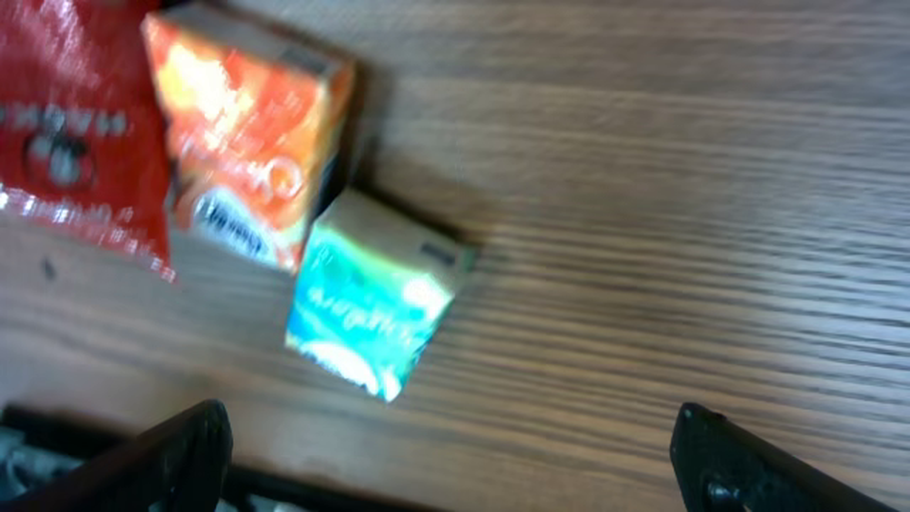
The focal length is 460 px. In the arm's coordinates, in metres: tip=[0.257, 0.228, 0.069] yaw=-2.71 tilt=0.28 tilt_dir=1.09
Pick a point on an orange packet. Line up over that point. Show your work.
Orange packet: pixel (253, 90)
Where the gripper would land: (504, 225)
Offset right in the picture ≈ -0.068 m
Offset up in the picture ≈ 0.049 m
Picture right, in the arm's axes = (cos(yaw), sin(yaw)) = (cos(-2.71), sin(-2.71)) = (-0.908, -0.418)
Picture up, in the arm's axes = (-sin(yaw), cos(yaw)) = (0.418, -0.908)
Move = offset right × picture right + offset up × picture up = -0.068 × (-0.908, -0.418) + 0.049 × (0.418, -0.908) = (0.082, -0.016) m
New position = tip + move = (0.257, 0.228) + (0.082, -0.016) = (0.339, 0.212) m
Length of the move = √(0.082² + (-0.016)²) = 0.084 m
Lined up before the move (within 0.02 m)? 0.084 ≥ 0.02, so no
